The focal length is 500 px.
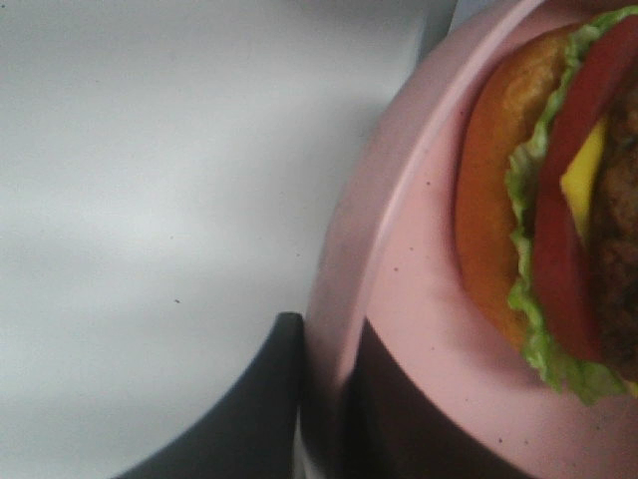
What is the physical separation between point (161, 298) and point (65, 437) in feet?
0.208

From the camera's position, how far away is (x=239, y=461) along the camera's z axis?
0.060m

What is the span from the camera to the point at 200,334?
0.221 meters

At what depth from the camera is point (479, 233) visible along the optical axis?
0.138m

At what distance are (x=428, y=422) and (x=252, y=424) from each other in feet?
0.086

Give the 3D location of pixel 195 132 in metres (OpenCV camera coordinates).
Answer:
(-0.052, -0.037, 0.210)

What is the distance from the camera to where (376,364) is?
3.64 inches

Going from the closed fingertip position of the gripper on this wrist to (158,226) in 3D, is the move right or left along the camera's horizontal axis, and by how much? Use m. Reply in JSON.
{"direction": "left", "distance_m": 0.066}

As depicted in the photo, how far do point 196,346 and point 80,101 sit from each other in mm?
111

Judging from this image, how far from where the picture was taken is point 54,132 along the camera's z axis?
182mm

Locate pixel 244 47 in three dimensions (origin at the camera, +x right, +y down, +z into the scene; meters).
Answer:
(-0.032, -0.075, 0.217)

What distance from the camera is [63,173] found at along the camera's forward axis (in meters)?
0.185

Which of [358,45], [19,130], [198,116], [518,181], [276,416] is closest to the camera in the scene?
[276,416]

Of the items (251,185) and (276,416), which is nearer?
(276,416)

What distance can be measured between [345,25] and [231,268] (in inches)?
5.05

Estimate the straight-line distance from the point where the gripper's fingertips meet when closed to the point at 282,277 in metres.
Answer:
0.120

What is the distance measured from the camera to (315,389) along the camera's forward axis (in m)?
0.083

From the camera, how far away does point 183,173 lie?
8.17 inches

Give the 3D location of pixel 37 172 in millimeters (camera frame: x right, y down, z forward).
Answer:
(-101, -18, 180)

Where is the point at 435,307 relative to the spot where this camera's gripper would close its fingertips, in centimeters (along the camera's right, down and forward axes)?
(3.3, -0.6, 2.4)

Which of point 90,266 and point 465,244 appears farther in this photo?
point 90,266

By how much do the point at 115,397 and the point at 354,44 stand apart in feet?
0.631

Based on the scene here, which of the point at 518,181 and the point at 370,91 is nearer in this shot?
the point at 518,181

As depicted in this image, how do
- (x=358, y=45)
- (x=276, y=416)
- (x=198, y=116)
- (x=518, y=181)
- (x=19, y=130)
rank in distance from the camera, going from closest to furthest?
(x=276, y=416) → (x=518, y=181) → (x=19, y=130) → (x=198, y=116) → (x=358, y=45)

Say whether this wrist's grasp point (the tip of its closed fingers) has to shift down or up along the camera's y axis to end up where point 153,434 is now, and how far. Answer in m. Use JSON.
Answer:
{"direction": "down", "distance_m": 0.061}

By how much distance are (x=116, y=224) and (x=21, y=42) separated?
0.070 meters

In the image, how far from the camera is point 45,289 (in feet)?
0.604
